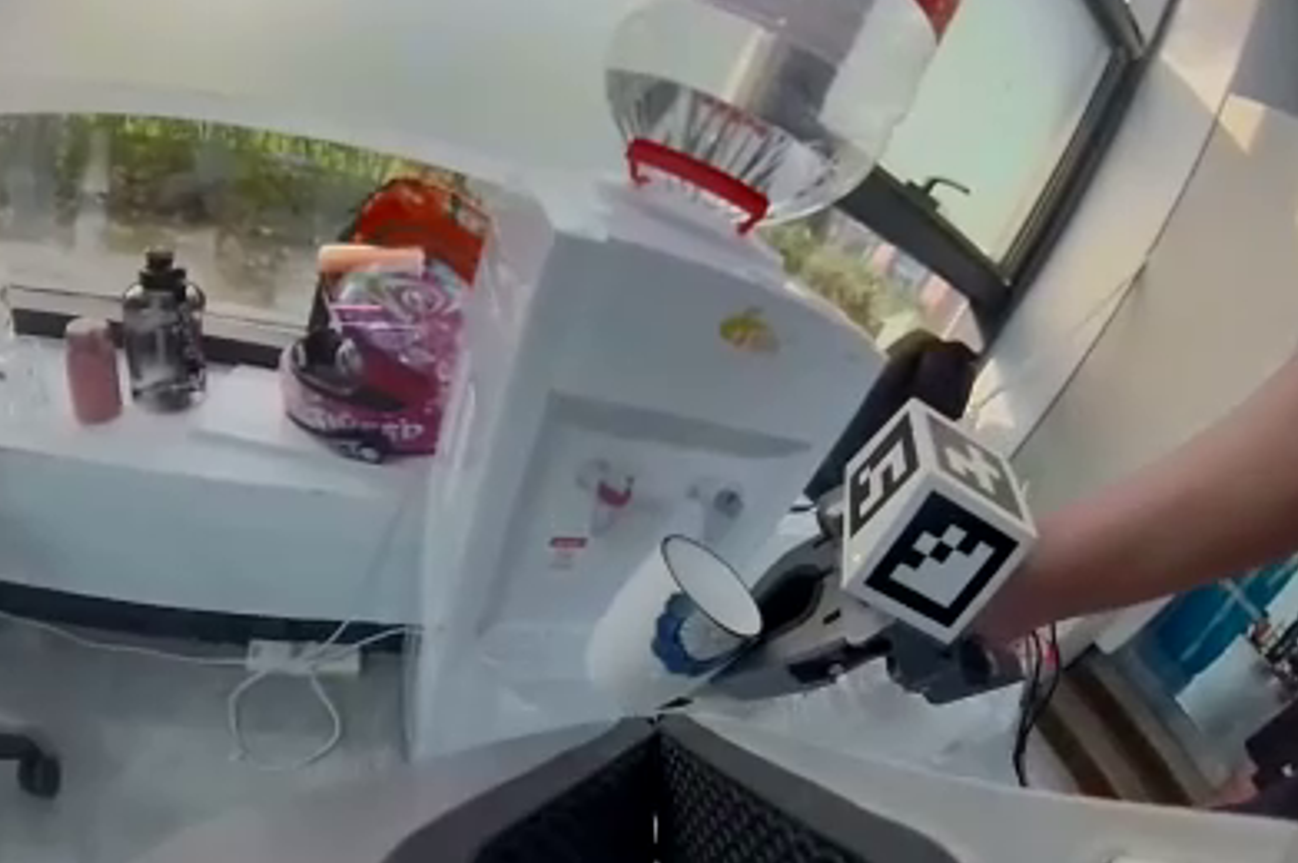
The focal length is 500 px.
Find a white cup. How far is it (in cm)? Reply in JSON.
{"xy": [685, 615], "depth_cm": 24.9}
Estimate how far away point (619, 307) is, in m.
0.29
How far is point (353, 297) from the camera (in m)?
0.59
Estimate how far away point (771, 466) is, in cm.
45.3
